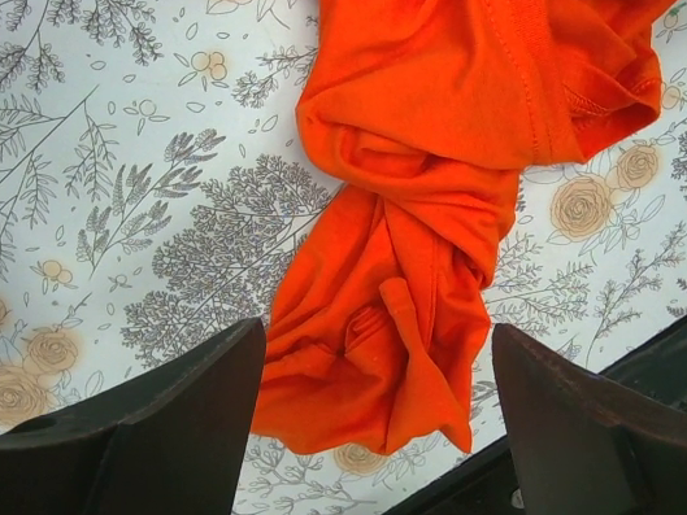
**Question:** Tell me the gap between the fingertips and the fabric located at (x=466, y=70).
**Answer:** It's 13.3 cm.

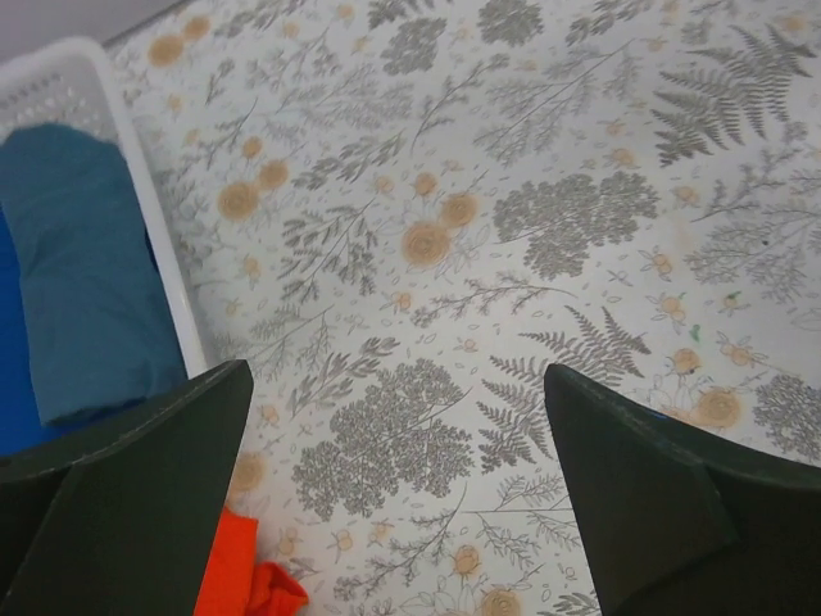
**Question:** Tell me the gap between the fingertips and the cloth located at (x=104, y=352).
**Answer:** It's 30.0 cm.

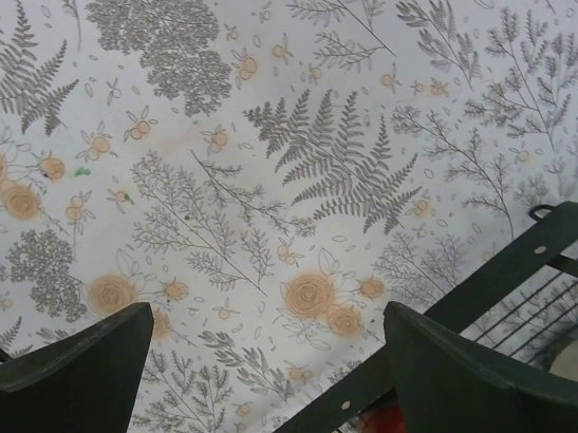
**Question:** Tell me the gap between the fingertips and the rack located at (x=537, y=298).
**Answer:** It's 33.5 cm.

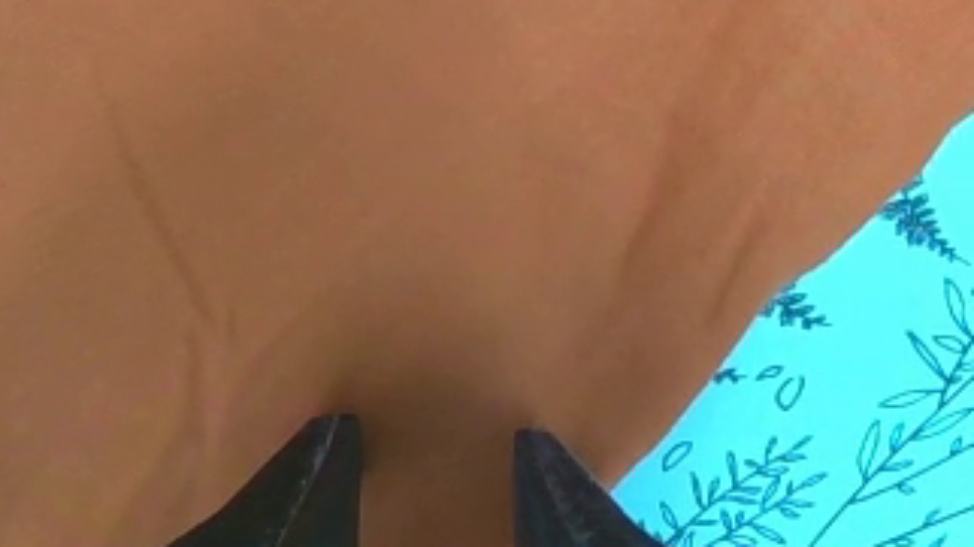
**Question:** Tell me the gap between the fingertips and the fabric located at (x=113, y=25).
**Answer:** It's 6.3 cm.

